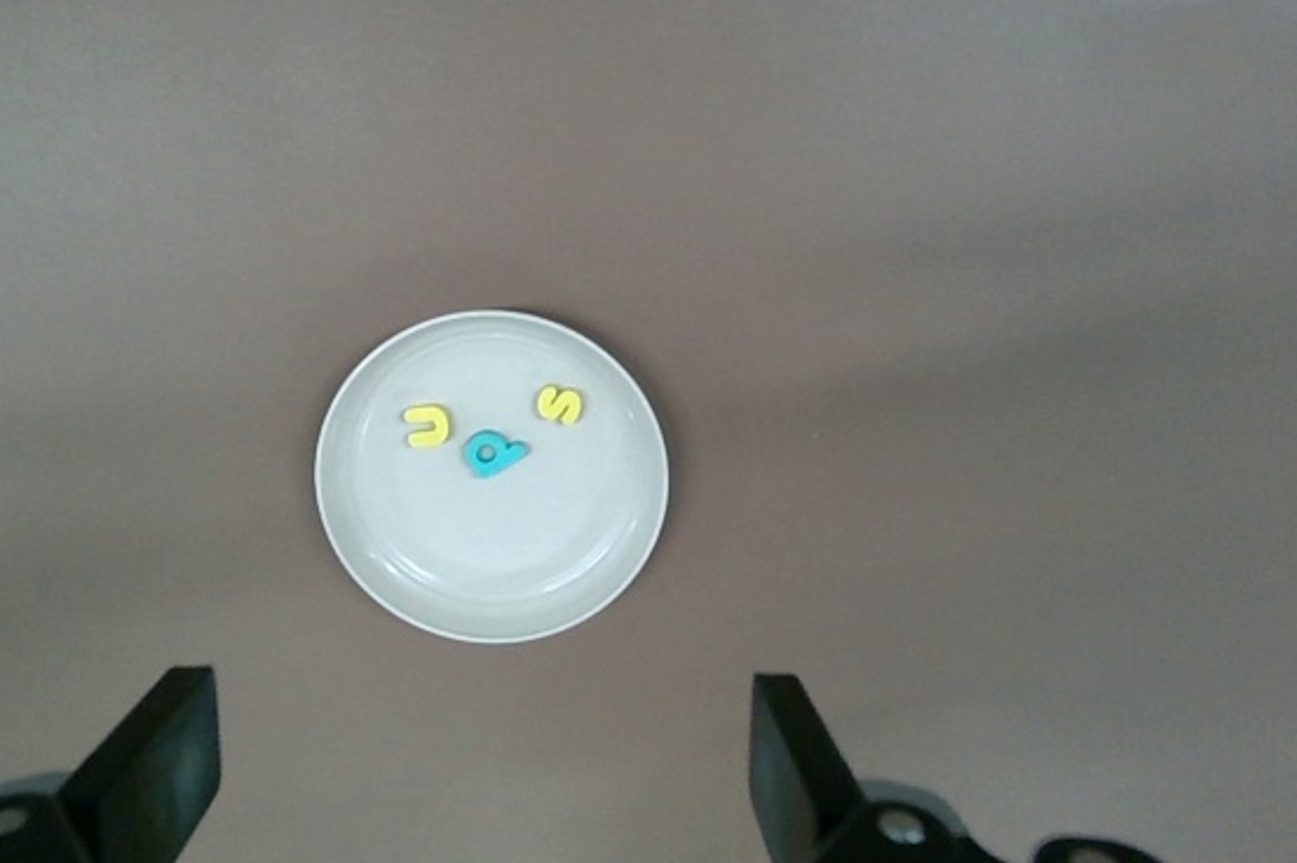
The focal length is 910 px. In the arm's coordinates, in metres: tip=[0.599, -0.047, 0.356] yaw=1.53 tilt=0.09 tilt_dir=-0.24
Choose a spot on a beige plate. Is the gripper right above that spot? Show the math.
Beige plate: pixel (498, 568)
Going straight down, the gripper lands at: (537, 343)
Offset right in the image ≈ -0.025 m
Offset up in the image ≈ -0.139 m
Image right, in the arm's axes = (cos(yaw), sin(yaw)) = (cos(1.53), sin(1.53)) = (0.041, 0.999)
Image up, in the arm's axes = (-sin(yaw), cos(yaw)) = (-0.999, 0.041)
Move = offset right · image right + offset up · image up = -0.025 · (0.041, 0.999) + (-0.139) · (-0.999, 0.041) = (0.138, -0.031) m
Target = tip + move = (0.599, -0.047) + (0.138, -0.031) = (0.737, -0.078) m
Distance to move = √(0.138² + (-0.031)²) = 0.141 m
Lined up (within 0.02 m)? 0.141 ≥ 0.02, so no
